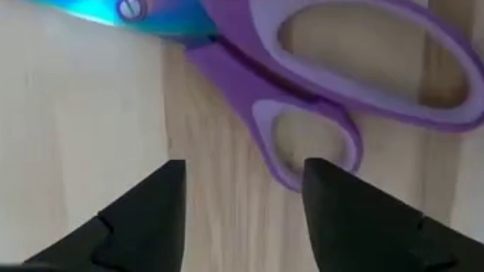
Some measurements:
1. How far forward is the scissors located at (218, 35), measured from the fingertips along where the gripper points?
5.4 centimetres
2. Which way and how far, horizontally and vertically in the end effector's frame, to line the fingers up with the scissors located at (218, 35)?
0.6 centimetres to the left, then 2.5 centimetres up
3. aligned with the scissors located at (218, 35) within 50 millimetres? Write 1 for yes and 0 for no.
1
